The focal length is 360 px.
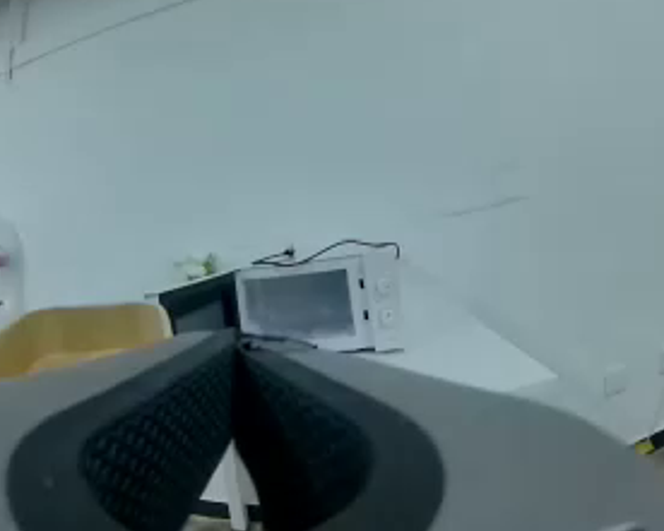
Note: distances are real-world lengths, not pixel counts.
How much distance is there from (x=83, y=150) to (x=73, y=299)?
0.73m

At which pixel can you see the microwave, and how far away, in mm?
(309, 303), 1075 mm

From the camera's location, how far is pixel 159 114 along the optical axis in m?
1.37

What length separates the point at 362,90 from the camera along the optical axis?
132.1cm

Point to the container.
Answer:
(66, 337)

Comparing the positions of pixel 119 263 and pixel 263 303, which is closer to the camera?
pixel 263 303

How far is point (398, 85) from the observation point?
51.72 inches

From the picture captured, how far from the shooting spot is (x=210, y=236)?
139.6cm

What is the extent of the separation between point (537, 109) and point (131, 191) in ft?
5.63

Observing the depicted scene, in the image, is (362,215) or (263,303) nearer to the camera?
(263,303)

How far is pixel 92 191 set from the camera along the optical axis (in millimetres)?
1415

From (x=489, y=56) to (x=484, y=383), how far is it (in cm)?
120.2

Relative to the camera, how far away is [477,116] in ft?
4.30

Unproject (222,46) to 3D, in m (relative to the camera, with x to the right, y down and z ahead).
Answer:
(-0.449, -0.942, 1.330)

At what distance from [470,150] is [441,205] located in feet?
0.77

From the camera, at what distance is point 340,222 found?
136.5 centimetres

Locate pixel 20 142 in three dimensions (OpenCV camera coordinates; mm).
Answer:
(-1673, -572, 1424)

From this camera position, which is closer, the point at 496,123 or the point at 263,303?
the point at 263,303

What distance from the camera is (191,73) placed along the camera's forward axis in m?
1.35
